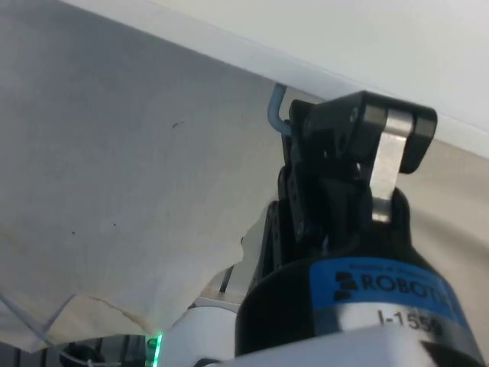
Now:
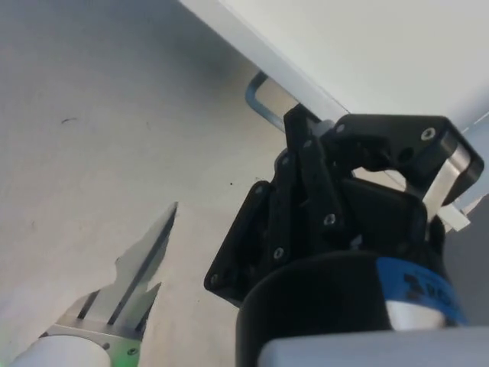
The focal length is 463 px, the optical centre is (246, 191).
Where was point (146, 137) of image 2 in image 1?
[243, 127]
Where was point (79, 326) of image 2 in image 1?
[221, 298]
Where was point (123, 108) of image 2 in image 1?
[218, 105]
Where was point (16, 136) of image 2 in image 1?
[140, 144]
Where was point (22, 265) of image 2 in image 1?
[166, 248]
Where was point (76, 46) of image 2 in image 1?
[169, 60]
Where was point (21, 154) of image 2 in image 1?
[147, 157]
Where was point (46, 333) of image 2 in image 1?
[194, 305]
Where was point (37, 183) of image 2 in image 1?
[164, 180]
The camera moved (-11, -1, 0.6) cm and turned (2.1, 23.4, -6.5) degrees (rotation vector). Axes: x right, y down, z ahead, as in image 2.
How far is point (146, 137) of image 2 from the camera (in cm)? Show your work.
Same point in image 1: (243, 127)
Lens distortion: small
Corrected for the turn = (243, 127) rotated by (-2.1, -23.4, 6.5) degrees = (50, 128)
Disparity in x = 50 - 146 = -96 px
Pixels from centre = 50 - 246 = -196 px
Depth = (focal length * move right - pixels from centre * move ahead) / disparity = (463 * (-11) - (-196) * 0.6) / (-96) = (-5093 - (-117.6)) / (-96) = -4975.4 / (-96) = 51.8 cm
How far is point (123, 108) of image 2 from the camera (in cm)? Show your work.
Same point in image 1: (218, 105)
Lens distortion: small
Corrected for the turn = (218, 105) rotated by (-2.1, -23.4, 6.5) degrees = (24, 99)
Disparity in x = 24 - 123 = -99 px
Pixels from centre = 24 - 246 = -222 px
Depth = (focal length * move right - pixels from centre * move ahead) / disparity = (463 * (-11) - (-222) * 0.6) / (-99) = (-5093 - (-133.2)) / (-99) = -4959.8 / (-99) = 50.1 cm
